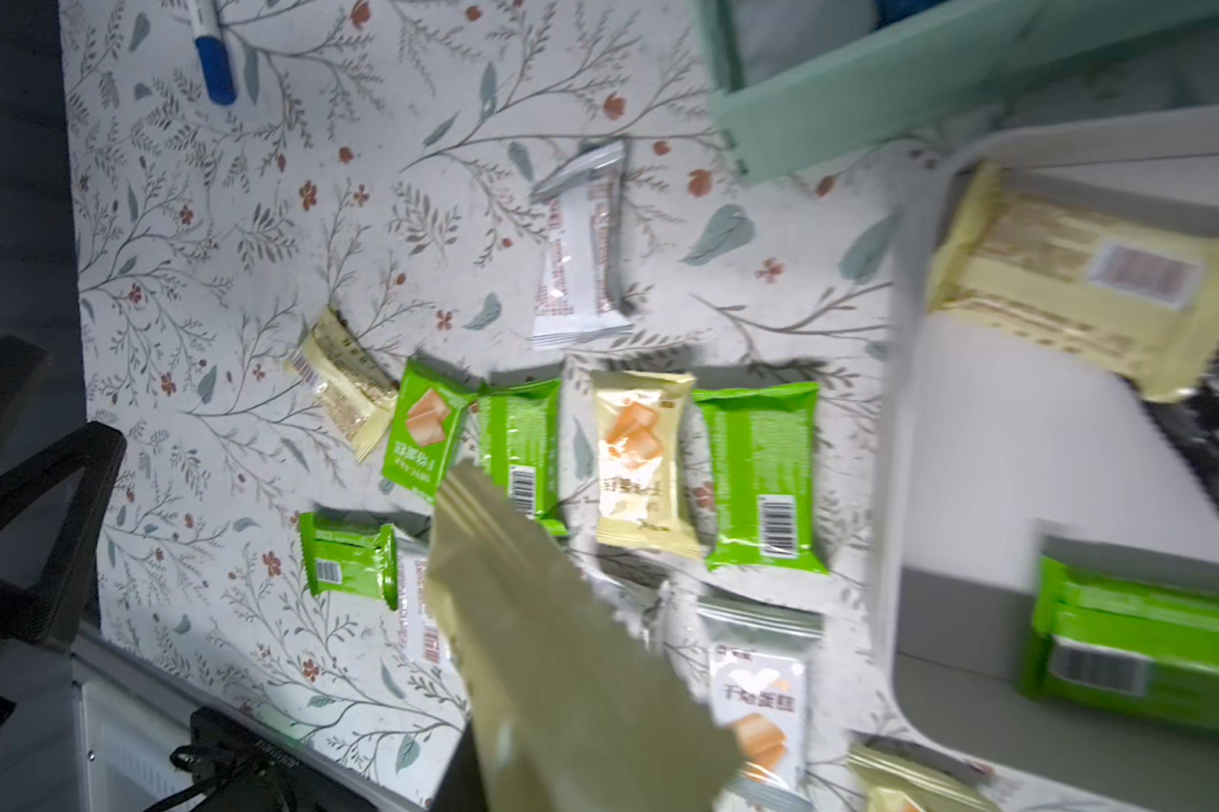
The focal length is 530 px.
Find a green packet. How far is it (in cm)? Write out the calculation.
Pixel: (1173, 661)
Endpoints: (1166, 722), (1187, 592)
Size in the image = √((1187 − 1166)² + (722 − 592)²) = 132 px
Real size ≈ 4.3 cm
Distance = focal length × real size ÷ size in the image = 530 × 4.3 ÷ 132 = 17.3 cm
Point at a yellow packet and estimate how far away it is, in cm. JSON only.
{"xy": [1093, 277], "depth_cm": 17.5}
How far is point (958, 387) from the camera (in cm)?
20.7
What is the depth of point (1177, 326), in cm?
16.9
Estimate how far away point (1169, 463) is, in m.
0.184
